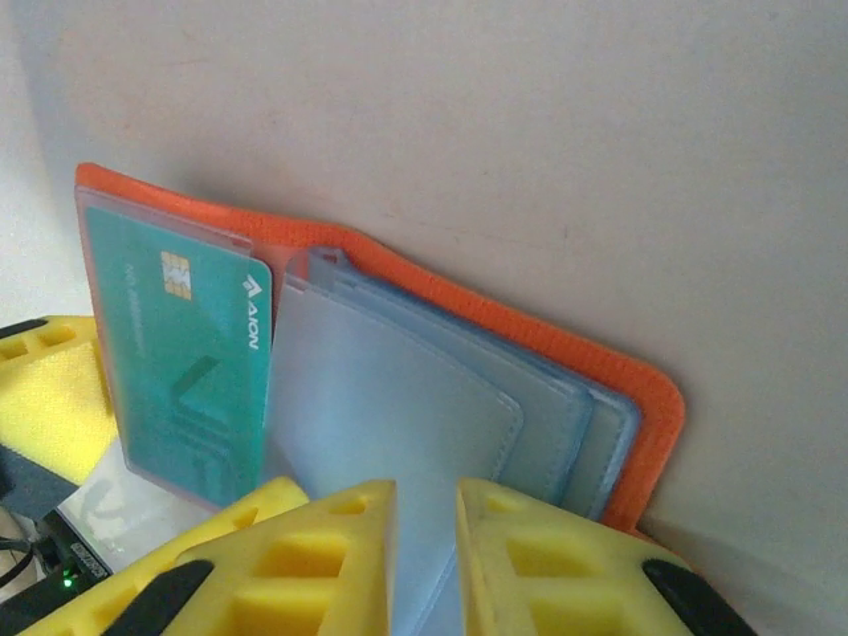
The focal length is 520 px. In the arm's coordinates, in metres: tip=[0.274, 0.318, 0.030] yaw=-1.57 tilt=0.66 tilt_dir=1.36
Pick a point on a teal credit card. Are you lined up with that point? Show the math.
Teal credit card: at (180, 301)
Going straight down, the gripper lands at: (453, 482)
Gap right in the picture ~ -0.071 m
Gap up in the picture ~ 0.025 m
Picture right, in the arm's axes = (cos(yaw), sin(yaw)) = (cos(-1.57), sin(-1.57)) = (0.001, -1.000)
Picture up, in the arm's axes = (-sin(yaw), cos(yaw)) = (1.000, 0.001)
Move = gap right * picture right + gap up * picture up = -0.071 * (0.001, -1.000) + 0.025 * (1.000, 0.001) = (0.025, 0.071) m
Target = tip + move = (0.274, 0.318) + (0.025, 0.071) = (0.299, 0.389) m
Distance to move = sqrt(0.025**2 + 0.071**2) = 0.075 m
Lined up (within 0.02 m)? 0.075 >= 0.02, so no
